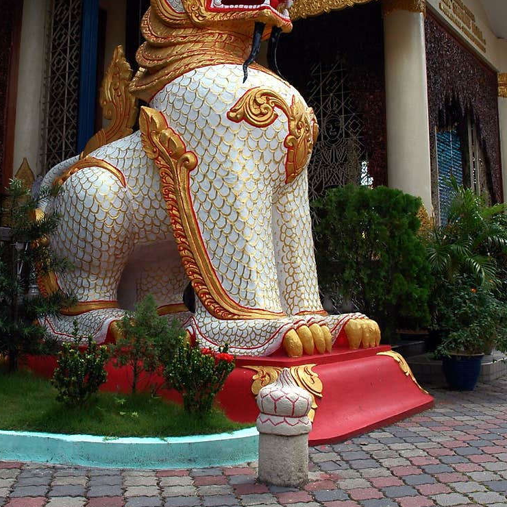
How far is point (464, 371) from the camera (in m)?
5.42
